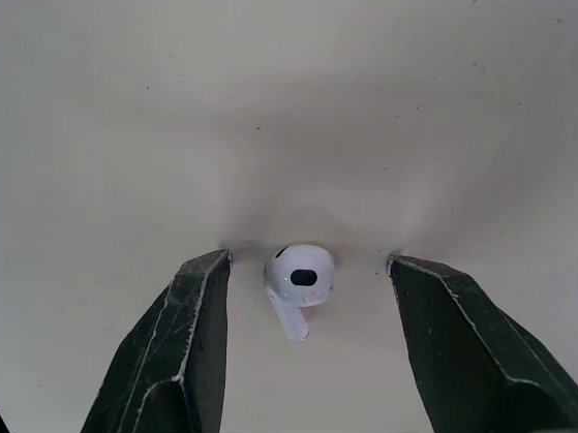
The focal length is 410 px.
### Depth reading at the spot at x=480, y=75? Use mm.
83 mm

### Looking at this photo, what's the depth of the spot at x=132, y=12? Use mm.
78 mm

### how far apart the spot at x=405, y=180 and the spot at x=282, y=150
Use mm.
29 mm

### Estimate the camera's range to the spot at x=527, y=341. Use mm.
65 mm

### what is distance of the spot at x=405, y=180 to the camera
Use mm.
94 mm

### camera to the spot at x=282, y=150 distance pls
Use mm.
91 mm

